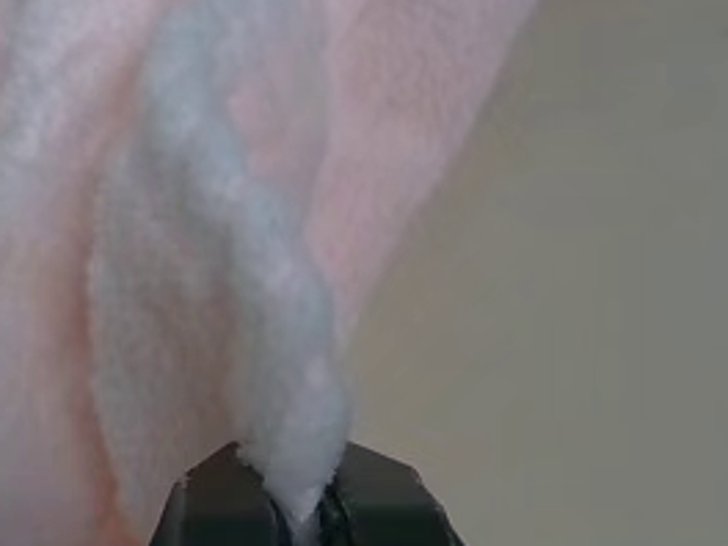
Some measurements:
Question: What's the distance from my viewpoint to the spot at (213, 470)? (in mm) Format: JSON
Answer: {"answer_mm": 79}

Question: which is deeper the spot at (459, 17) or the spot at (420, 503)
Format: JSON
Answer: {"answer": "spot at (459, 17)"}

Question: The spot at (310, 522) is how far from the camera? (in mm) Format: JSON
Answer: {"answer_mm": 78}

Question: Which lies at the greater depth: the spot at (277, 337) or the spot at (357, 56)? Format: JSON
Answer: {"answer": "spot at (357, 56)"}

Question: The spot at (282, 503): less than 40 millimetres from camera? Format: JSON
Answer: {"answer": false}

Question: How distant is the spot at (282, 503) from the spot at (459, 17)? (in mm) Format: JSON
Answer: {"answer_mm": 111}

